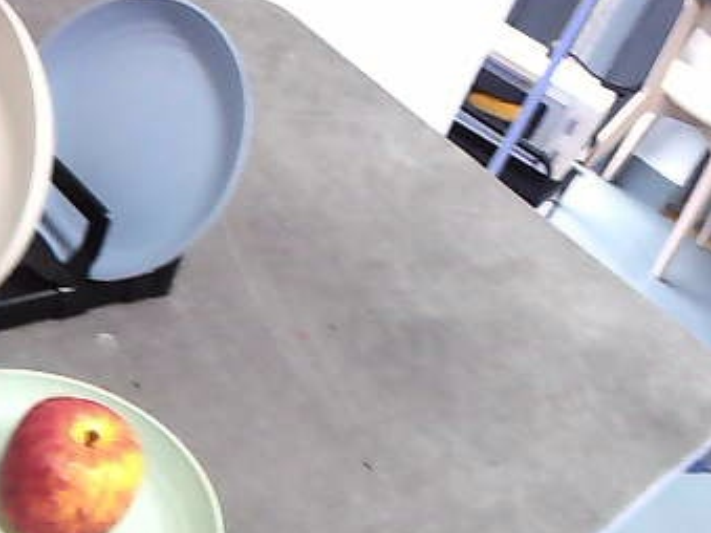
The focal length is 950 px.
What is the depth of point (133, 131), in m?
0.66
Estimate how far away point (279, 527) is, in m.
0.58
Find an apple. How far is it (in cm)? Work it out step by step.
Pixel: (74, 460)
Edge pixels: (8, 447), (130, 502)
Apparent span = sqrt((130 - 8)^2 + (502 - 447)^2) = 134 px
Real span ≈ 6.7 cm
Distance = focal length * real span / apparent span = 950 * 6.7 / 134 = 47.5 cm
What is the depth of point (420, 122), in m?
1.13
